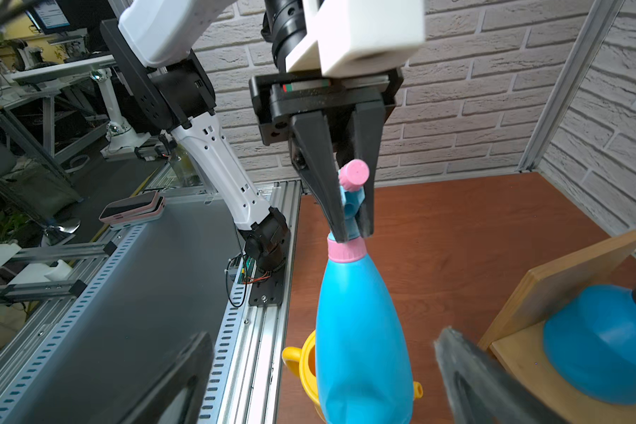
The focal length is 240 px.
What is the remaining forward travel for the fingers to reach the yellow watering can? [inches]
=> 5.6
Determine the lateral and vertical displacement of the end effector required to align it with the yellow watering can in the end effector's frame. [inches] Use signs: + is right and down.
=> (-1.6, +9.0)
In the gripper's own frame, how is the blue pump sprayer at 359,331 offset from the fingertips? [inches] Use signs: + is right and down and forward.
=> (+0.9, +2.4, +2.1)
